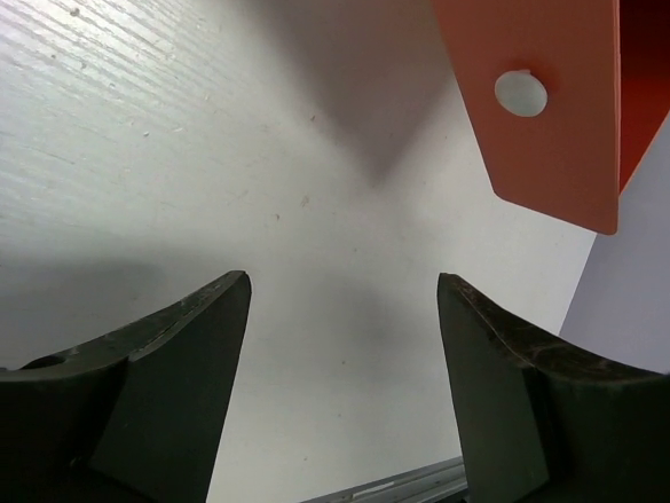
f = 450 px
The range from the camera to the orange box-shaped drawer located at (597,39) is 14.6 centimeters.
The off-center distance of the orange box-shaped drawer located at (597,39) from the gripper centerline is 8.3 centimeters right.
